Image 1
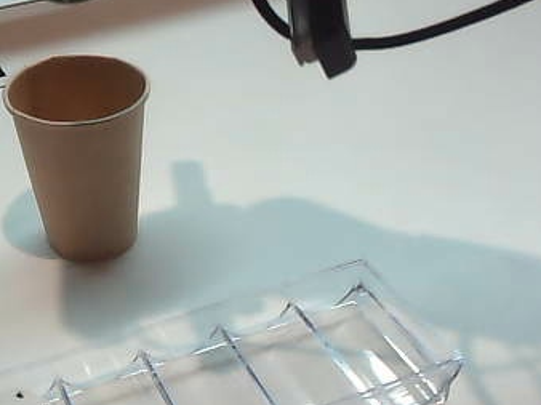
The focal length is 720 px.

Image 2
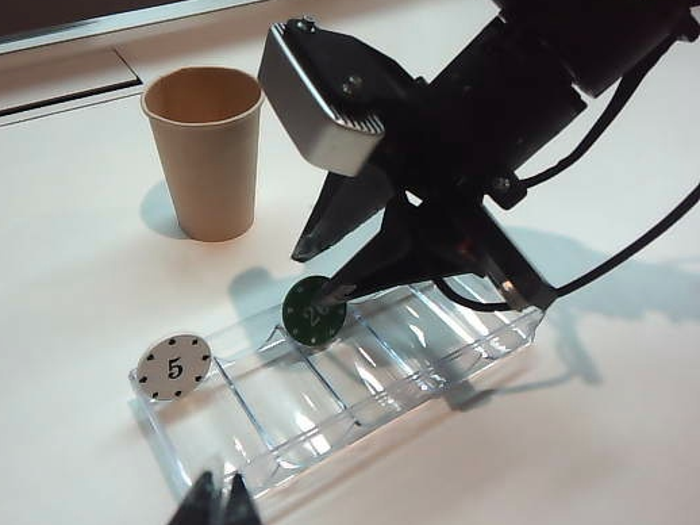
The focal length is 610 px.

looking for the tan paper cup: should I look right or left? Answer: left
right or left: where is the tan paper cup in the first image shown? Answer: left
